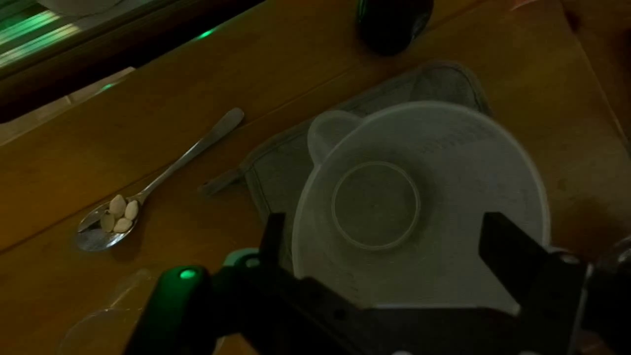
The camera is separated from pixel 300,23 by 12 in.
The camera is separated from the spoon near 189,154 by 12 in.
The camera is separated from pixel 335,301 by 4 in.
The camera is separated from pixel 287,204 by 12 in.
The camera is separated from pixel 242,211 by 12 in.
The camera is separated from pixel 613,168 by 12 in.
